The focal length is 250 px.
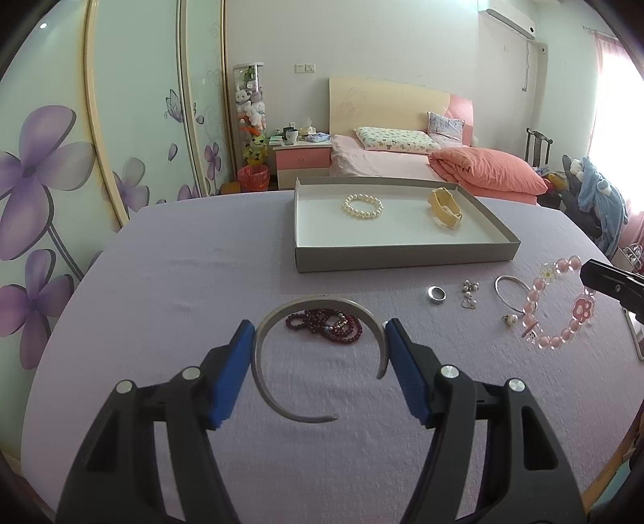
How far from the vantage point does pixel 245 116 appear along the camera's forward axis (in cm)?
169.2

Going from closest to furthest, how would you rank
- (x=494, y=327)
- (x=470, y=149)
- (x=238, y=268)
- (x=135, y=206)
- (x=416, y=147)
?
(x=494, y=327), (x=238, y=268), (x=135, y=206), (x=470, y=149), (x=416, y=147)

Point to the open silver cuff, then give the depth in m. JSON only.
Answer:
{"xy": [317, 358], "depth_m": 0.200}

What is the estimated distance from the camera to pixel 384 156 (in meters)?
1.604

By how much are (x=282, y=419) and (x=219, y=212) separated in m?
0.342

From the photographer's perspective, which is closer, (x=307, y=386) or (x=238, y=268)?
(x=307, y=386)

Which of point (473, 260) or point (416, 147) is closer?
point (473, 260)

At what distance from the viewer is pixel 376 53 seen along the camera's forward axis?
155.6 centimetres

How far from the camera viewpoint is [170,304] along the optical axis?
0.788 feet

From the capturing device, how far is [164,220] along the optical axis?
1.253ft

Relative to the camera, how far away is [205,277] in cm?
27.4

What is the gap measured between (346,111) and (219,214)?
6.429ft

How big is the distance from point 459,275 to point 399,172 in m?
1.277

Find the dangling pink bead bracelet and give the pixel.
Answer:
(557, 306)

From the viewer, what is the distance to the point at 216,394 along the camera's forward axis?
67mm

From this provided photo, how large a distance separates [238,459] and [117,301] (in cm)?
24.8

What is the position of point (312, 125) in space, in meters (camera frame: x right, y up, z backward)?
(-0.072, 1.230, -1.979)

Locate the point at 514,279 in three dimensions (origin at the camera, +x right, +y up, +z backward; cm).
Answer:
(27.2, -2.3, -26.8)

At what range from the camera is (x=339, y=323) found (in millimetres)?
223
